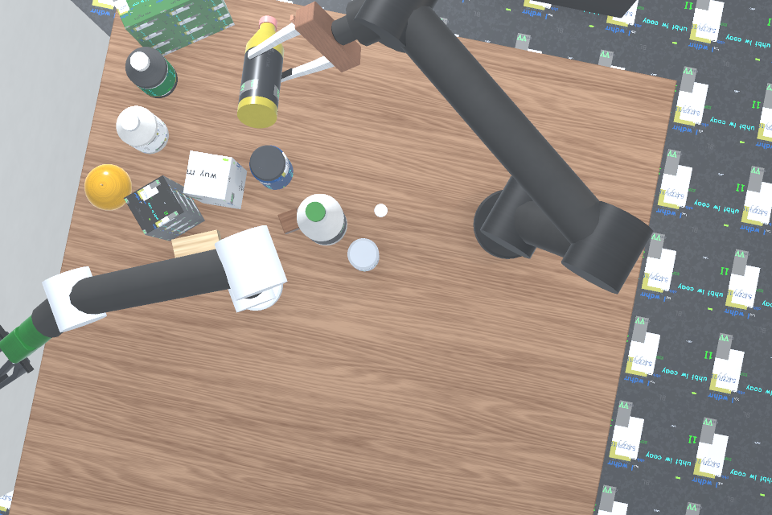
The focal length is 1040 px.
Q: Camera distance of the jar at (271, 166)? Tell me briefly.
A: 1.8 m or so.
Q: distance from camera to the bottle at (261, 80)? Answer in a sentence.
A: The depth is 1.6 m.
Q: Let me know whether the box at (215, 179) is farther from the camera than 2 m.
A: No
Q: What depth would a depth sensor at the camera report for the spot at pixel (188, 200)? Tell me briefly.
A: Depth: 1.8 m.
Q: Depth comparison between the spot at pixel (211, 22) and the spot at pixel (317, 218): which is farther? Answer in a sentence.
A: The spot at pixel (211, 22) is more distant.
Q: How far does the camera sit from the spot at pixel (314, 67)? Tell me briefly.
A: Estimated at 1.7 m.
